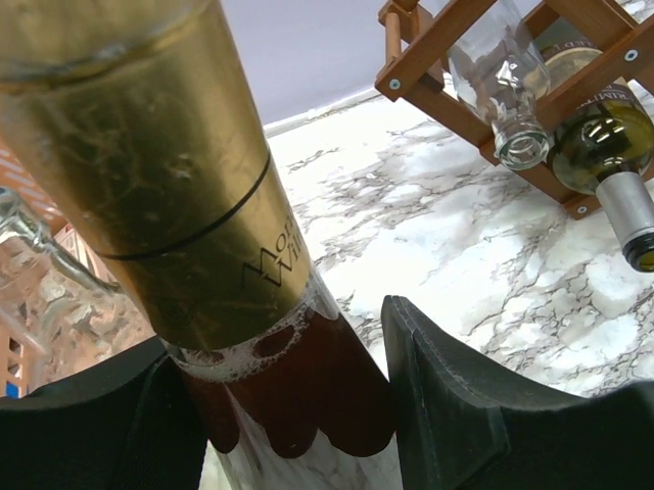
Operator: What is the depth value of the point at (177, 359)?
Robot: approx. 0.086 m
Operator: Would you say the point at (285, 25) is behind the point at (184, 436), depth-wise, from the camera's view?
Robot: yes
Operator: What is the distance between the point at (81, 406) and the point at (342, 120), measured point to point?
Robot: approx. 0.556 m
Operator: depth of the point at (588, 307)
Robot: approx. 0.341 m
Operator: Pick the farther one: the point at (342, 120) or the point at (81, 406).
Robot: the point at (342, 120)
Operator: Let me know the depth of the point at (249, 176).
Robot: approx. 0.067 m
